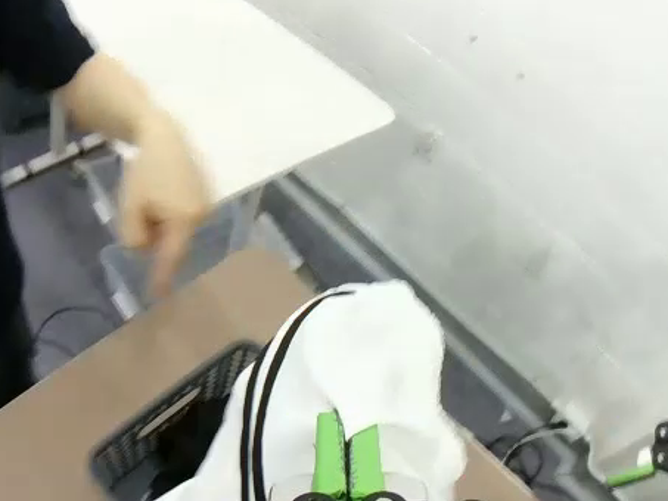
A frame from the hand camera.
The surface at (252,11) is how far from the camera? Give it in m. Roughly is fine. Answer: Approximately 1.3 metres.
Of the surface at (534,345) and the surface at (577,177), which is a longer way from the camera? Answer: The surface at (534,345) sits farther back.
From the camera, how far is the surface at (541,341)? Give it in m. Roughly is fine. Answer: Depth: 1.7 metres.
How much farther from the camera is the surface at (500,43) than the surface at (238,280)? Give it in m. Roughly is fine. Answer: Close to 0.7 metres.
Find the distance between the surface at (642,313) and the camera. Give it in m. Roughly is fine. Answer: It's about 1.4 metres away.
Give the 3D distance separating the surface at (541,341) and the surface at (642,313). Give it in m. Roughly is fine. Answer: Approximately 0.4 metres.
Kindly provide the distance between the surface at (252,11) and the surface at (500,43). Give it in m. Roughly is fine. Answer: Roughly 0.7 metres.
